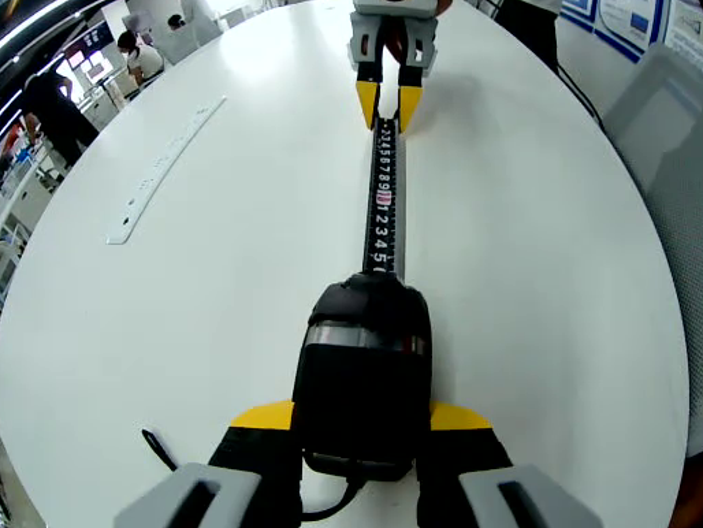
* **the spot at pixel (587,251) or the hard tape measure at pixel (361,370) in front:** hard tape measure at pixel (361,370)
* **front-most of the spot at pixel (297,212), the spot at pixel (469,253):** spot at pixel (469,253)
* **deeper object, the spot at pixel (551,427) vs the spot at pixel (204,360):** spot at pixel (204,360)
* **the spot at pixel (430,74) z distance from camera (centimetres):** 34.1
